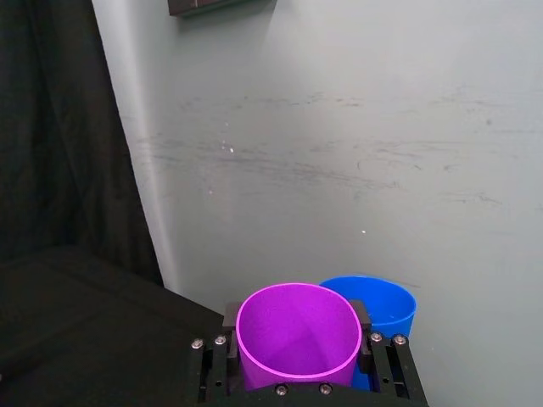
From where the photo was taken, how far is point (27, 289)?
57.8 centimetres

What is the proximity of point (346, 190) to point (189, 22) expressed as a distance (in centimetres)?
50.1

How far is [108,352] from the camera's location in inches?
16.62

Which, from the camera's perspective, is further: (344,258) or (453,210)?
(344,258)

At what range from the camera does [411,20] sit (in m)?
0.490

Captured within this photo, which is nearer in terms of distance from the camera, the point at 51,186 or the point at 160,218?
the point at 51,186

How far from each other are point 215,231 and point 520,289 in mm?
656

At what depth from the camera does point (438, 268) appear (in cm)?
57.7

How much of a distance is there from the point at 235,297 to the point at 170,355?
0.528 meters

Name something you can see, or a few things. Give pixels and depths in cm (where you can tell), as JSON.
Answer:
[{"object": "purple cup", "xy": [297, 331], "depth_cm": 16.7}, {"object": "blue cup", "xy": [382, 308]}]

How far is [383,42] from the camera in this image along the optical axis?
0.521 m

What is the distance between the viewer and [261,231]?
2.607ft

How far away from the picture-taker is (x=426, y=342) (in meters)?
0.634

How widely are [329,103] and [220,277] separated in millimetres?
577

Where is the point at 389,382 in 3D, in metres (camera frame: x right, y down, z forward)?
(0.043, 0.066, 0.121)

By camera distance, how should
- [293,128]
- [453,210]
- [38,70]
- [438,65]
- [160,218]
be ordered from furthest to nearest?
1. [160,218]
2. [38,70]
3. [293,128]
4. [453,210]
5. [438,65]

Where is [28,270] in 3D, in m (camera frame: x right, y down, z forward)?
(-0.475, 0.131, 0.648)

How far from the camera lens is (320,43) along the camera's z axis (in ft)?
1.899
